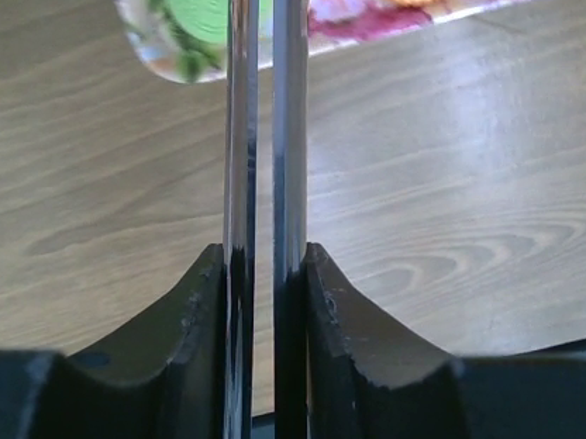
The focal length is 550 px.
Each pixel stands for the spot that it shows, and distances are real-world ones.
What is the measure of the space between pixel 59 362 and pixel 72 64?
231 millimetres

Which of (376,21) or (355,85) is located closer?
(376,21)

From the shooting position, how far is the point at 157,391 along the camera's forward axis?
0.06 metres

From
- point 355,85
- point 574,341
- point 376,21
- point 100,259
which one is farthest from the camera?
point 574,341

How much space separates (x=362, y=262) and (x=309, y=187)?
0.05m

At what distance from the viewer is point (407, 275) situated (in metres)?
0.29

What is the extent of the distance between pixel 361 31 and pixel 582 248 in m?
0.17

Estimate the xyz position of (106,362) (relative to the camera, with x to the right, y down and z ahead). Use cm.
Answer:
(-2.5, 1.9, 7.3)

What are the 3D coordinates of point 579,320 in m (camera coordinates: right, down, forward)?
(0.157, 0.055, 0.309)

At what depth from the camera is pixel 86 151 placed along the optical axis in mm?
256

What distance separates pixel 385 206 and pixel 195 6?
0.13 metres

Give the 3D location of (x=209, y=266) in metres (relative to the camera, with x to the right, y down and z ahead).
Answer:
(-0.019, 0.011, 0.125)

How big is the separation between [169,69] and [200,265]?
130 millimetres

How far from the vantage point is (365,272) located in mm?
290

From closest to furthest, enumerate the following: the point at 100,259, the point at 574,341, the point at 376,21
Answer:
1. the point at 376,21
2. the point at 100,259
3. the point at 574,341

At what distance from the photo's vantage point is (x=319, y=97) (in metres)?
0.25

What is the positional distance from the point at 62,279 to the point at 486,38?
9.37 inches

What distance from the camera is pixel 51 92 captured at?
24.4cm

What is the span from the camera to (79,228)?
0.27 metres

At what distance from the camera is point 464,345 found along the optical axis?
0.31 m

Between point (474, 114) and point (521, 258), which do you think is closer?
point (474, 114)

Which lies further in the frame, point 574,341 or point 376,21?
point 574,341

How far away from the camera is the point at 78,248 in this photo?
276 millimetres
